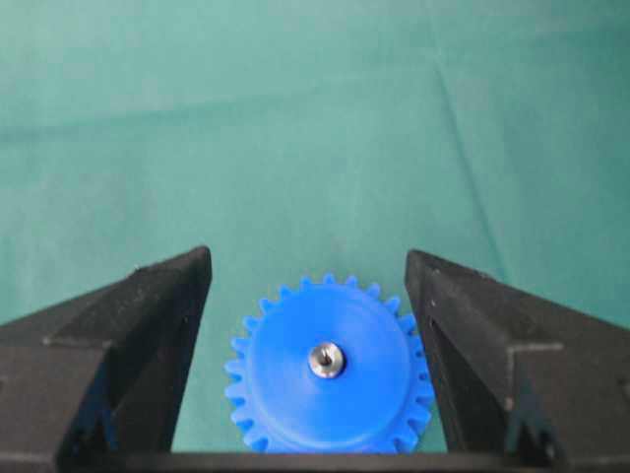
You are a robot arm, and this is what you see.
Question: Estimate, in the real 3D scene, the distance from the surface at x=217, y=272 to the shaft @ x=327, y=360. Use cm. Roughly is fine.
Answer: 9 centimeters.

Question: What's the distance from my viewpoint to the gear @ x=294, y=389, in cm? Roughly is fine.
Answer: 22 centimeters.

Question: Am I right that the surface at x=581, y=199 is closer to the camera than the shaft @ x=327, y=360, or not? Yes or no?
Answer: No.

